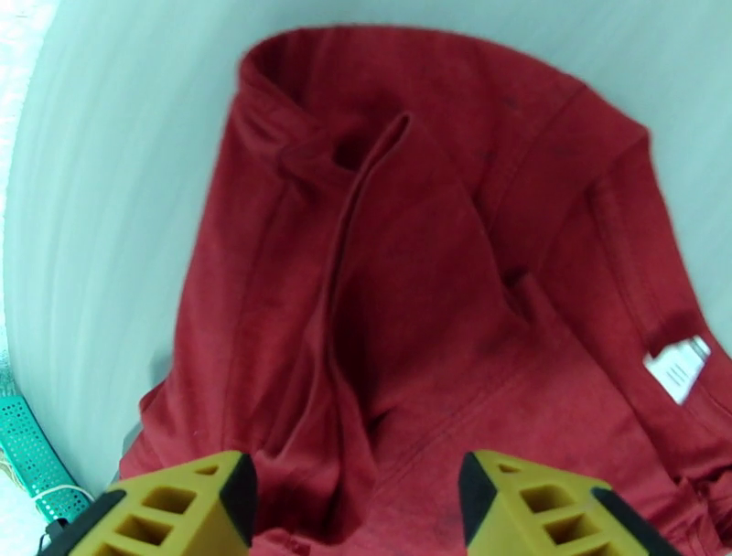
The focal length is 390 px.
Give the two-axis move, ignoring depth, that centers the gripper on the white label at pixel column 676, row 368.
Answer:
right by 10.2 cm / up by 1.7 cm
camera to the white label at pixel column 676, row 368 distance pls
Answer:
9.3 cm
